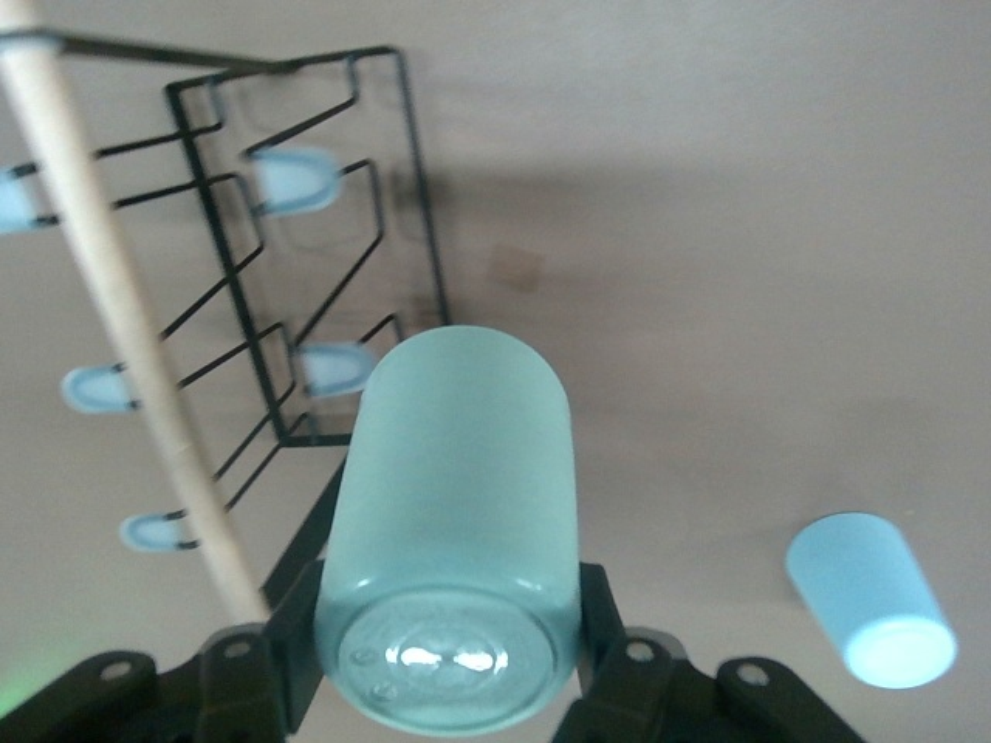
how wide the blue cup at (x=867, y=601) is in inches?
2.7 inches

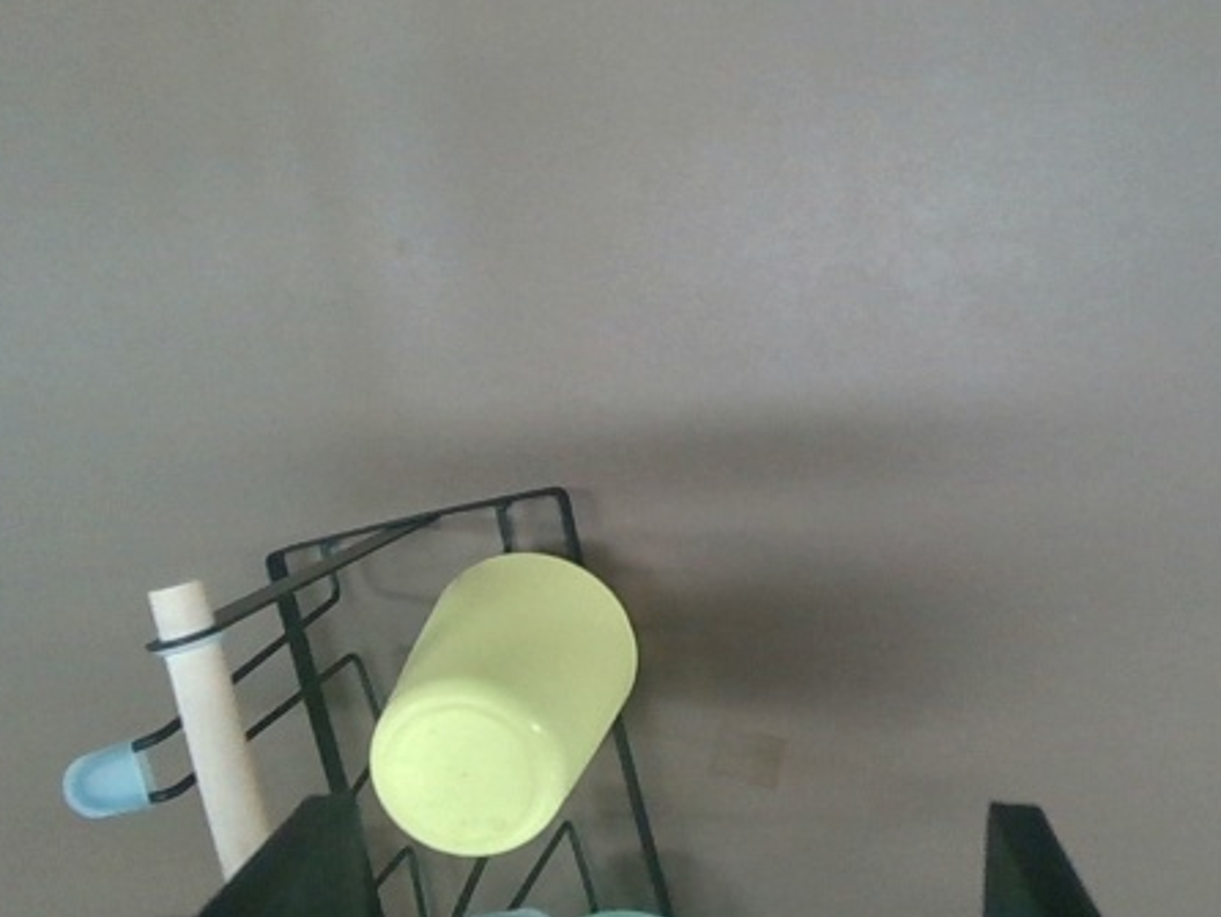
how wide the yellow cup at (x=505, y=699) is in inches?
2.5 inches

